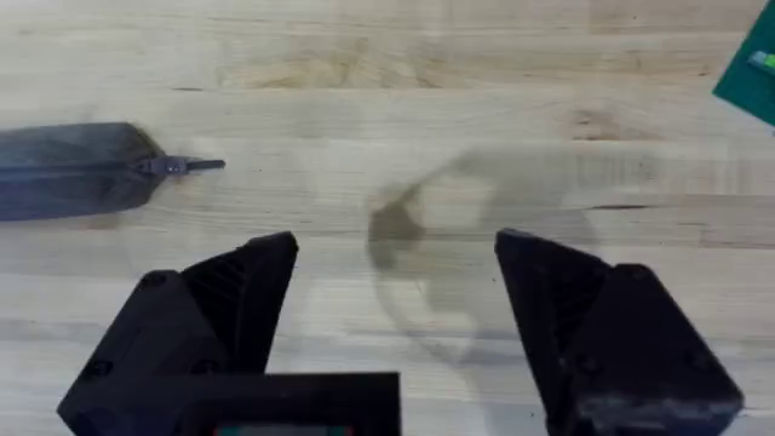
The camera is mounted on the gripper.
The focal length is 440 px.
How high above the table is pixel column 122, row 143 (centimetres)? Approximately 3.7 centimetres.
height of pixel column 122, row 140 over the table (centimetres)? Approximately 3.5 centimetres.
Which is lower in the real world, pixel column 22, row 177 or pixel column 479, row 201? Pixel column 479, row 201.
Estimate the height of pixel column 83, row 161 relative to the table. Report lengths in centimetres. Approximately 6.9 centimetres.
